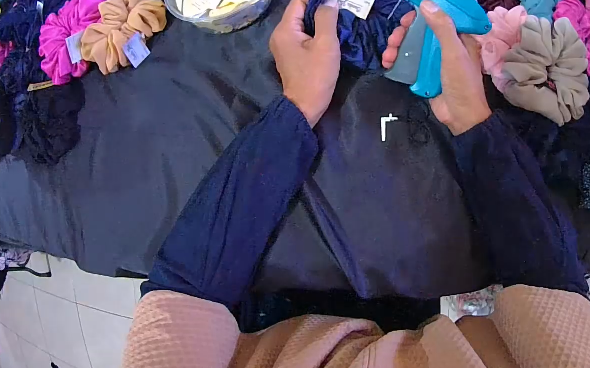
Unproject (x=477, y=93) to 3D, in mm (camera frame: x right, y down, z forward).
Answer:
(167, -84, 239)

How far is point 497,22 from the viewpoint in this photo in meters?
0.273

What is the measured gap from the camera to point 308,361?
0.232 m

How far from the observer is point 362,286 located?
12.01 inches

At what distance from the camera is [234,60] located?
0.338 metres

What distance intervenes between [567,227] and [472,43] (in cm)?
22.2

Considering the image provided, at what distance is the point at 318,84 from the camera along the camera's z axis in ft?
0.868

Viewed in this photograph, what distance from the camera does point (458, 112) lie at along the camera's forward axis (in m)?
0.261

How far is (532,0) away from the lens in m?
0.243

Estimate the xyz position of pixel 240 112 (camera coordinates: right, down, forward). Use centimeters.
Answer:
(-6.1, -7.7, 32.9)

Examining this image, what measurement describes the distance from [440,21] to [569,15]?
204 mm

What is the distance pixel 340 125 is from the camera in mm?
322

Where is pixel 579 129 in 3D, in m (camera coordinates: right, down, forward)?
(0.355, -0.063, 0.256)

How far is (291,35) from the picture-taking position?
26.5 centimetres
